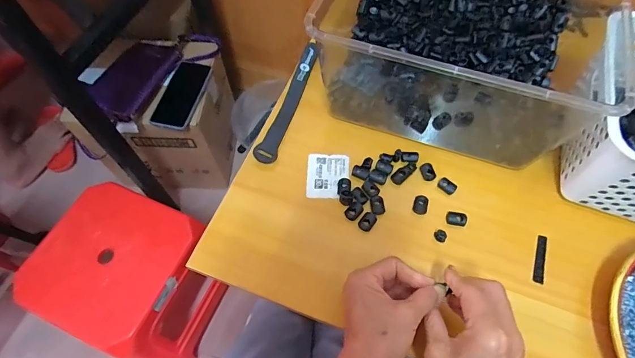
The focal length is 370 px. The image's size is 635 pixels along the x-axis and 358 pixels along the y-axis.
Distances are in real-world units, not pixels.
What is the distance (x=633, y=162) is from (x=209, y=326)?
0.81 metres

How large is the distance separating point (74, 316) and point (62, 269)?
0.270ft

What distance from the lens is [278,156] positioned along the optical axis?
1.481 feet

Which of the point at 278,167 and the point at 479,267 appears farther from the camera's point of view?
the point at 278,167

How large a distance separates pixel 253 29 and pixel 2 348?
93.4 centimetres

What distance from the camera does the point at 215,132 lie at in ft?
2.99

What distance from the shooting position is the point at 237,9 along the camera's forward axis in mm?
892

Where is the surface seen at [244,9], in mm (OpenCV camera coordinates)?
(-175, -405, 887)

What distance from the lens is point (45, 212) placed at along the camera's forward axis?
3.704 feet

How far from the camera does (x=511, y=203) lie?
1.394 feet

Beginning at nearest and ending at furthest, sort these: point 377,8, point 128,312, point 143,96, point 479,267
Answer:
point 479,267
point 377,8
point 128,312
point 143,96

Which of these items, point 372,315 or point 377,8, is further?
point 377,8

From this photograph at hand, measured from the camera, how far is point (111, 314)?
0.60 m

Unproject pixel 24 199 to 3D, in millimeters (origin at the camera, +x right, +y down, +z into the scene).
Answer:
(-839, 59, 1061)

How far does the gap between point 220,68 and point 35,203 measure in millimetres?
713

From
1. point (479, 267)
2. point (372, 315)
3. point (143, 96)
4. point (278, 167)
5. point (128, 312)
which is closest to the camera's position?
point (372, 315)

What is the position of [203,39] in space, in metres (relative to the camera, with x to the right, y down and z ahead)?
(-0.263, -0.321, 0.855)

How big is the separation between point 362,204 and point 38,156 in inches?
40.72

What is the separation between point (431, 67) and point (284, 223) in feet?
0.70

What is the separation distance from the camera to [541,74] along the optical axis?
1.506 feet

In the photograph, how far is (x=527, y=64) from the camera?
18.68 inches

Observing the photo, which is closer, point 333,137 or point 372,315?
point 372,315

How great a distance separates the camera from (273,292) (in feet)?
1.25
